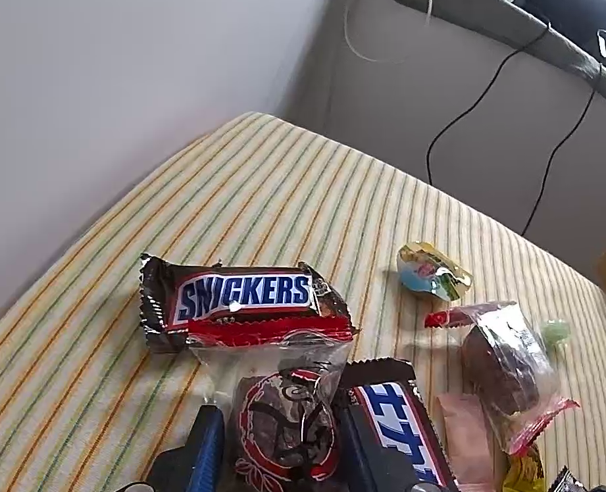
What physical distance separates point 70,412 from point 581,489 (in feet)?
0.735

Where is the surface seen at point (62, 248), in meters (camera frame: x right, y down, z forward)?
(-0.123, -0.003, 0.182)

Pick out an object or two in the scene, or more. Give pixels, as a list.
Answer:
- clear red-edged packet (284, 435)

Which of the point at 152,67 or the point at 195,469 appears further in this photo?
the point at 152,67

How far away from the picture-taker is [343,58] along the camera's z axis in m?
0.552

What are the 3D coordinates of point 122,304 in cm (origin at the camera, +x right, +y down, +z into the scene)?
(-7.0, 2.1, 14.5)

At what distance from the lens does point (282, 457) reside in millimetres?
94

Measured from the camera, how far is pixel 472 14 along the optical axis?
1.522 feet

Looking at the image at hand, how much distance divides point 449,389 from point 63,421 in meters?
0.155

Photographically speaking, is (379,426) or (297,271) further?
(297,271)

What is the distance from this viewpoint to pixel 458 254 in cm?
24.5

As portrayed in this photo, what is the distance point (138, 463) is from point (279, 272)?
88 millimetres

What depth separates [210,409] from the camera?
0.349 feet

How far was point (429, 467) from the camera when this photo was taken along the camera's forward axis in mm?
111

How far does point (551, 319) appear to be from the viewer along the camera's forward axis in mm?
231

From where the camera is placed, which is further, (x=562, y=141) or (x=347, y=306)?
(x=562, y=141)

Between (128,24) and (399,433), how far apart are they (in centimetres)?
20.8

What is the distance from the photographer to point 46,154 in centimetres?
14.6
